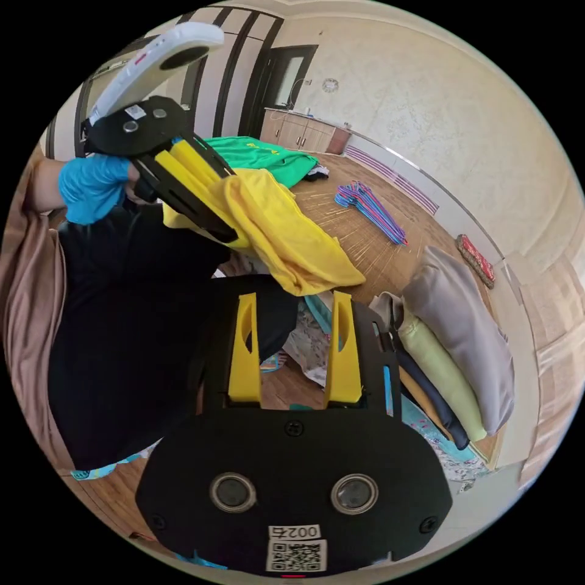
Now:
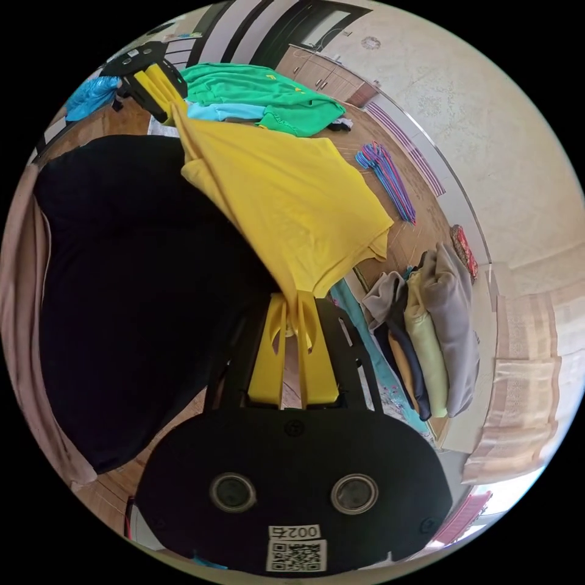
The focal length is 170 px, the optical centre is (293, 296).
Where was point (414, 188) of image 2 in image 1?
[405, 213]
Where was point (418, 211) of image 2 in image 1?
[413, 232]
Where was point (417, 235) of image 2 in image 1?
[416, 255]
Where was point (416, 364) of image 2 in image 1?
[429, 385]
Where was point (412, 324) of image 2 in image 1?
[404, 337]
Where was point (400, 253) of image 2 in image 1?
[397, 276]
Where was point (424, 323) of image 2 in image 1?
[418, 332]
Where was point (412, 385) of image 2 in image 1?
[436, 412]
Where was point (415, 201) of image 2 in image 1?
[408, 224]
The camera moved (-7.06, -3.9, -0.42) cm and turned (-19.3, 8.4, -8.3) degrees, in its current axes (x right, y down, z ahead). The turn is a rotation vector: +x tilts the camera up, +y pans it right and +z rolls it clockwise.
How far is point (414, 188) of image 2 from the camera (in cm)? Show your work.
Same point in image 1: (405, 213)
Lens distortion: too large to triangulate
Depth by eye ~ 81.2 cm
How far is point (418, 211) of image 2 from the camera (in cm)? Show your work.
Same point in image 1: (413, 232)
Lens distortion: too large to triangulate
Depth by eye ~ 70.1 cm
